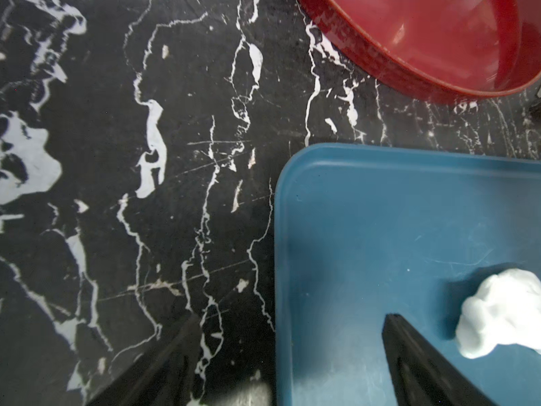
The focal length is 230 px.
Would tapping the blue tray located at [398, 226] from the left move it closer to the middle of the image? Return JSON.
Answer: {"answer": "no"}
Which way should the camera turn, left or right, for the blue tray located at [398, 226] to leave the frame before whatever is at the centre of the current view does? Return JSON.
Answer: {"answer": "left"}
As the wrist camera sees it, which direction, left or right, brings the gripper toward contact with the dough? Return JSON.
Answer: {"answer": "right"}
